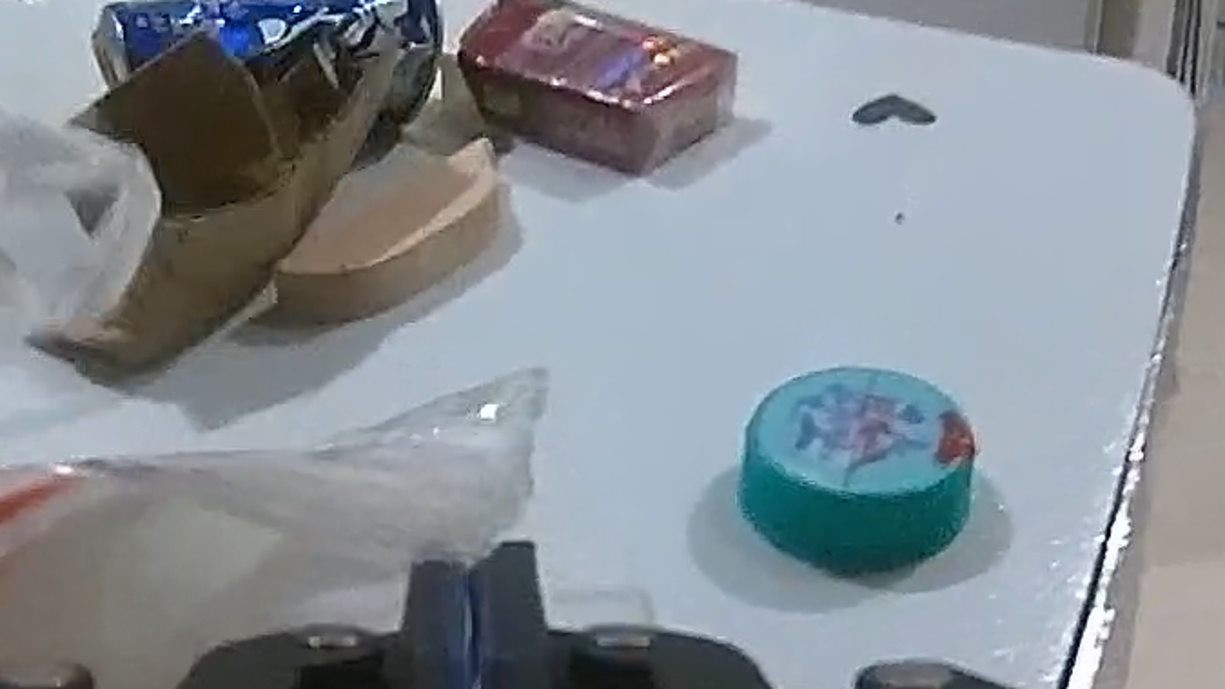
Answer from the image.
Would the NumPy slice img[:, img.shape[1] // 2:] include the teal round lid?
Yes.

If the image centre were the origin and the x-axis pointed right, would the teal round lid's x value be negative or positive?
Positive.

